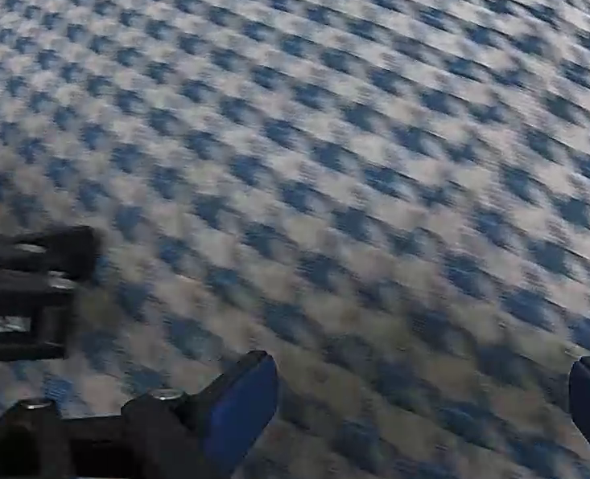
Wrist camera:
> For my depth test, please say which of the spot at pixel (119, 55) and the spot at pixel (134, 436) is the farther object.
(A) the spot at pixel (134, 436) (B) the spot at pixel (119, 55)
B
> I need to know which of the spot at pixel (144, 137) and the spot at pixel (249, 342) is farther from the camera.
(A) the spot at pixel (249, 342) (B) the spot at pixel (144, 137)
B
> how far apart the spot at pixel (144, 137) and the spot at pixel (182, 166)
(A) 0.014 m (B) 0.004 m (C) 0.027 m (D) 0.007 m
C
